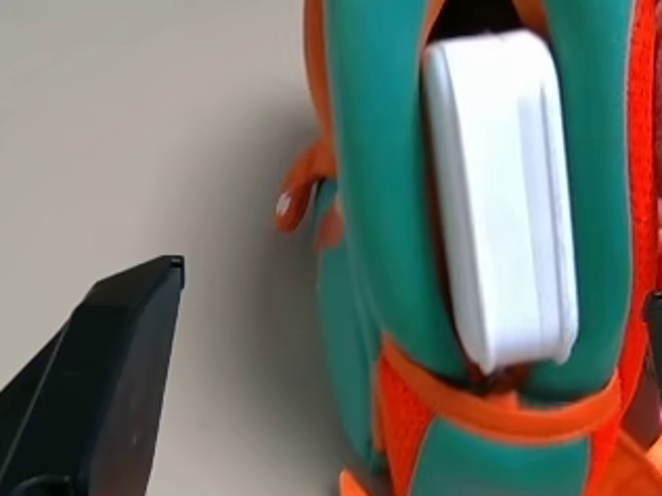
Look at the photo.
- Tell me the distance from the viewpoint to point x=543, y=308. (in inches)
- 7.5 in
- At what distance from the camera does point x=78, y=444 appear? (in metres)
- 0.081 m
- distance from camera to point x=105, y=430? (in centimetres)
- 8.6 cm
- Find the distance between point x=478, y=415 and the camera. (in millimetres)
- 218 mm
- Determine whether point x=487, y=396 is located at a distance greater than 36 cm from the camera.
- nope
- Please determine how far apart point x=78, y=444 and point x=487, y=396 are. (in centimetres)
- 15.5 cm
